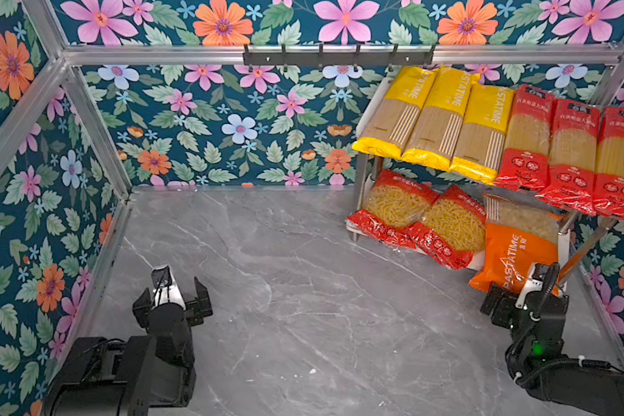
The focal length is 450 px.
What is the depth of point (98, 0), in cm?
87.7
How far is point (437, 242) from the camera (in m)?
0.982
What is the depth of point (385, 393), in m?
0.885
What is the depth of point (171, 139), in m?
1.147
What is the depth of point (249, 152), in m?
1.181
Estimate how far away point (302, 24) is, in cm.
91.3
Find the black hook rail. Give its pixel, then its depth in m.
(319, 59), 0.940 m
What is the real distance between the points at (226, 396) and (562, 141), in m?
0.788
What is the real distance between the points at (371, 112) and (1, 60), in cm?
68.5
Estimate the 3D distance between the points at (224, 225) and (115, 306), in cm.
32.0
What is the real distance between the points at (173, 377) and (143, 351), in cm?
17.5
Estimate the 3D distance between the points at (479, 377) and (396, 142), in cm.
50.5
